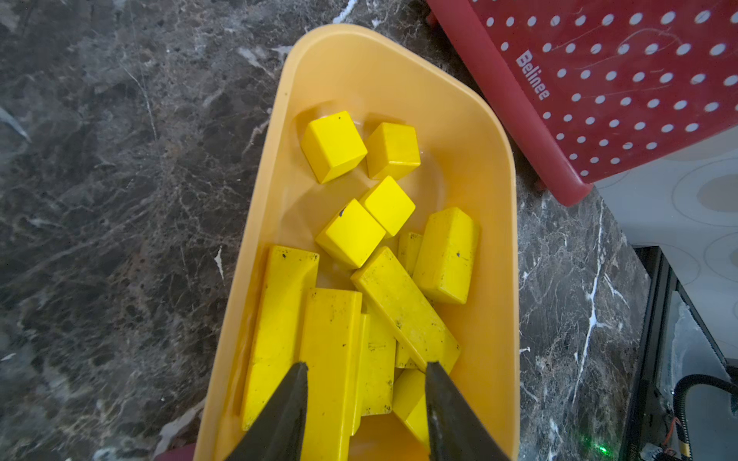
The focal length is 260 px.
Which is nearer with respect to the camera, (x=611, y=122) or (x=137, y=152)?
(x=137, y=152)

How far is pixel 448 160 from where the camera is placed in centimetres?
22.4

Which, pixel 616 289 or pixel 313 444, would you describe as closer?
pixel 313 444

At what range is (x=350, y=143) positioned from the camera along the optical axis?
0.170 m

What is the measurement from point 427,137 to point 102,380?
0.811 ft

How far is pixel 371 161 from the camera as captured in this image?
0.198m

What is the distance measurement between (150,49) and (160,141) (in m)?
0.055

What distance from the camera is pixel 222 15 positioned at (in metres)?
0.180

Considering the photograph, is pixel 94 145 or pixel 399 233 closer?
pixel 94 145

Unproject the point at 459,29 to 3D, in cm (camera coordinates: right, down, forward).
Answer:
(8.9, -17.7, 24.4)

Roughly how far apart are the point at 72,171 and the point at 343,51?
15.5 centimetres

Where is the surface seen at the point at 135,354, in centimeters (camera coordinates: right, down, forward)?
(-11.8, 6.0, 13.2)

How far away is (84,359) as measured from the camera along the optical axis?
0.408 ft

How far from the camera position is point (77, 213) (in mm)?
132

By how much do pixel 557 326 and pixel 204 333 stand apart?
0.335 meters

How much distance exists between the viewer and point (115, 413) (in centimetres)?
12.6

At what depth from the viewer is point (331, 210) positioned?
0.189 m

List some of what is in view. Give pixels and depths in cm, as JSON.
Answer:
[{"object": "bowl", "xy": [486, 136], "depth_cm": 19.3}, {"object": "yellow building blocks", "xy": [352, 234], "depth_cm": 16.1}]
